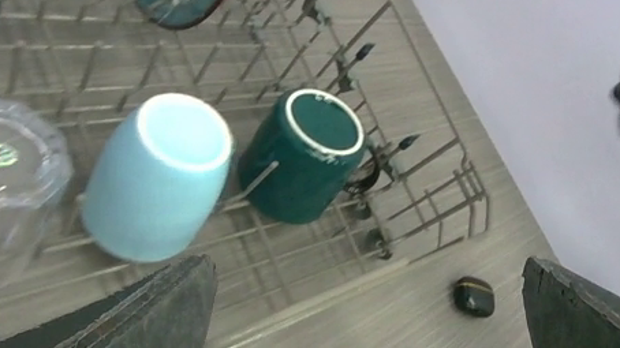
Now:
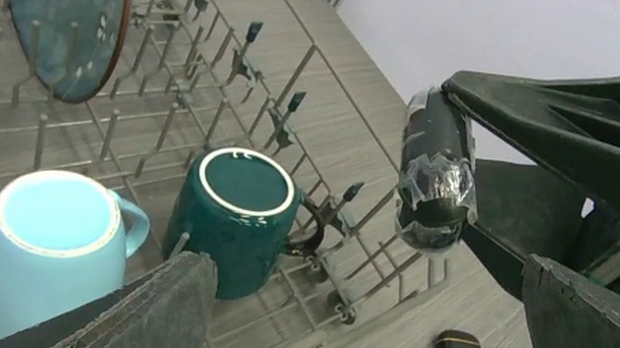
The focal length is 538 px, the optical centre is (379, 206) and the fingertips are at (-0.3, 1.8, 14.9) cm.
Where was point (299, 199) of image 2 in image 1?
[367, 144]
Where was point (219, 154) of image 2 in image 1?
[302, 94]
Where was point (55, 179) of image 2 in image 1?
[183, 102]
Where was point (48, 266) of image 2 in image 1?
[172, 176]
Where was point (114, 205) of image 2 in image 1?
[227, 131]
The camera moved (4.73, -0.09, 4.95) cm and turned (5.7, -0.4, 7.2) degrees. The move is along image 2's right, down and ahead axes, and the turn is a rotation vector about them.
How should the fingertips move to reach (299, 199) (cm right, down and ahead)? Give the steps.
Same point in image 1: (367, 144)
Lens distortion: small
Without the rotation = (367, 144) rotated by (-5.7, 0.4, -7.2) degrees = (367, 199)
Parallax in x = 367 − 299 = 68 px
Pixels from centre = 367 − 379 = -12 px
Depth = (focal length × move right − pixels from centre × move ahead) ÷ parallax = (538 × 4.73 − (-12) × 4.95) ÷ 68 = (2544.74 − (-59.4)) ÷ 68 = 2604.14 ÷ 68 = 38.3 cm
Right of the camera = (x − centre x) × depth ÷ focal length = (299 − 379) × 38.3 ÷ 538 = -5.7 cm
Down from the camera = (y − centre y) × depth ÷ focal length = (199 − 206) × 38.3 ÷ 538 = -0.5 cm
From the fingertips = (right, down, depth) − fingertips = (-5.7, -0.5, 38.3) − (-0.3, 1.8, 14.9) = (-5.4, -2.3, 23.4) cm
Would closing now pinch that exact spot? no
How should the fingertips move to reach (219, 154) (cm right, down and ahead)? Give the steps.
Same point in image 1: (302, 94)
Lens distortion: small
Without the rotation = (302, 94) rotated by (-5.7, 0.4, -7.2) degrees = (297, 159)
Parallax in x = 297 − 219 = 78 px
Pixels from centre = 297 − 379 = -82 px
Depth = (focal length × move right − pixels from centre × move ahead) ÷ parallax = (538 × 4.73 − (-82) × 4.95) ÷ 78 = (2544.74 − (-405.9)) ÷ 78 = 2950.64 ÷ 78 = 37.8 cm
Right of the camera = (x − centre x) × depth ÷ focal length = (219 − 379) × 37.8 ÷ 538 = -11.2 cm
Down from the camera = (y − centre y) × depth ÷ focal length = (154 − 206) × 37.8 ÷ 538 = -3.7 cm
From the fingertips = (right, down, depth) − fingertips = (-11.2, -3.7, 37.8) − (-0.3, 1.8, 14.9) = (-10.9, -5.5, 22.9) cm
Would closing now pinch that exact spot? no
